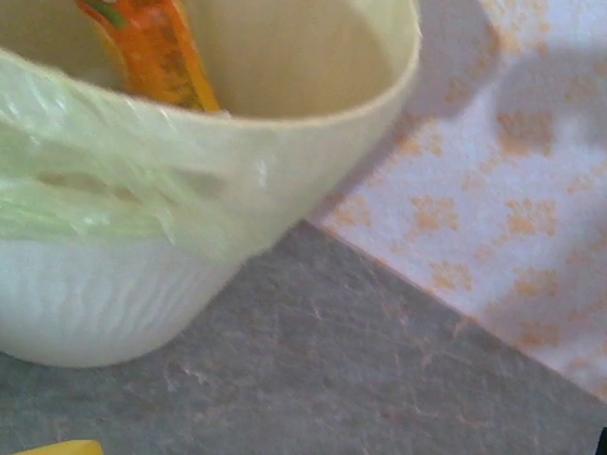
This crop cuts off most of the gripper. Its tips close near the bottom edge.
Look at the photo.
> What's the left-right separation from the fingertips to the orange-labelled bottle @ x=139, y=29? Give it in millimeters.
130 millimeters left
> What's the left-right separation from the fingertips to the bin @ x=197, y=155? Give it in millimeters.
49 millimeters left
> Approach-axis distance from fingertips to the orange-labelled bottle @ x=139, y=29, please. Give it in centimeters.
26.7 centimeters
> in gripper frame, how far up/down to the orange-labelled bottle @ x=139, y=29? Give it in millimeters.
73 millimeters up
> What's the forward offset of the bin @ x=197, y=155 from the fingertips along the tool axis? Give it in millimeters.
89 millimeters
